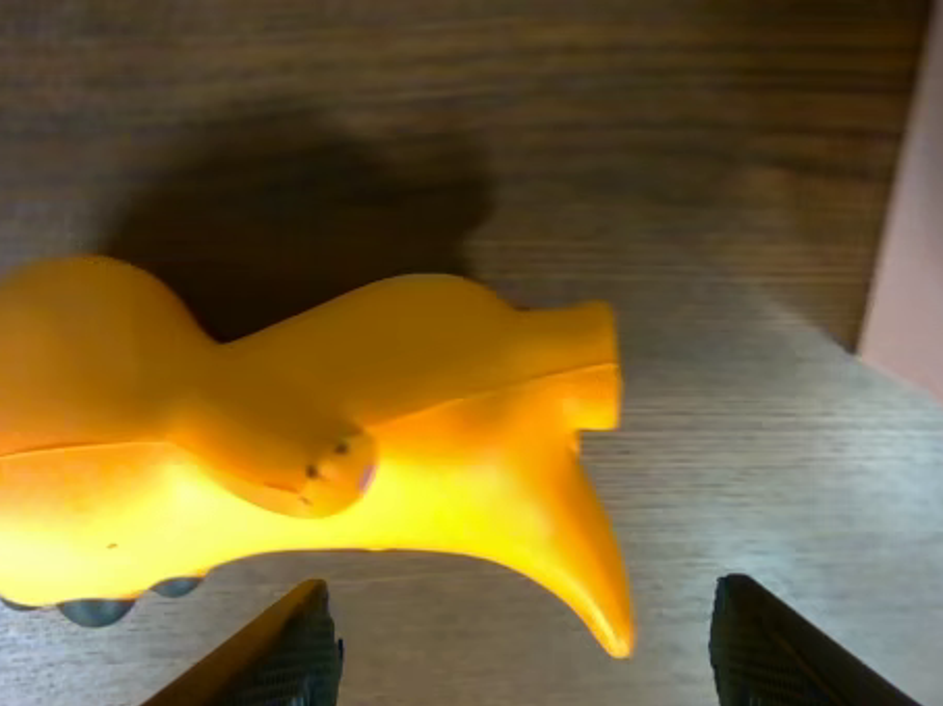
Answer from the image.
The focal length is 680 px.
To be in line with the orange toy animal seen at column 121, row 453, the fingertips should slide seven centimetres left.
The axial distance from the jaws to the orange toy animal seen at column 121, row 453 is two centimetres.
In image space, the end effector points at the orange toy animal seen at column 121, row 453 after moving up.
